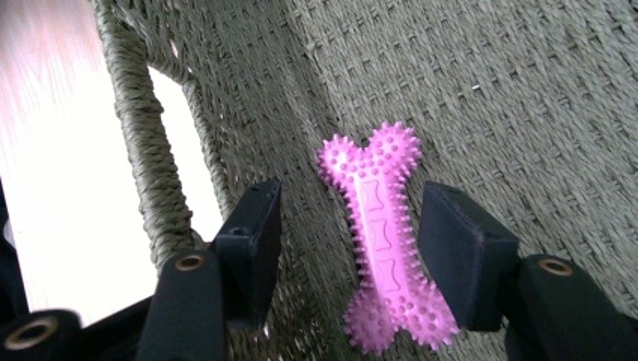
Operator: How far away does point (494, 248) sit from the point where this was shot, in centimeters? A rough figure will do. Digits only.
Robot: 7
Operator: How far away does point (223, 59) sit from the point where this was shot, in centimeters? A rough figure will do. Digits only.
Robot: 23
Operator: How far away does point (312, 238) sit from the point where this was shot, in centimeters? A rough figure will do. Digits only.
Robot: 20
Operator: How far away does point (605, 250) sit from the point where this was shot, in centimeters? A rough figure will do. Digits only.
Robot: 16
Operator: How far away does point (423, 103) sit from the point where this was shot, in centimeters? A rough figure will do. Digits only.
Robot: 20
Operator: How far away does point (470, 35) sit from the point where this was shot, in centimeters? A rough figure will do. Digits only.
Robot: 19
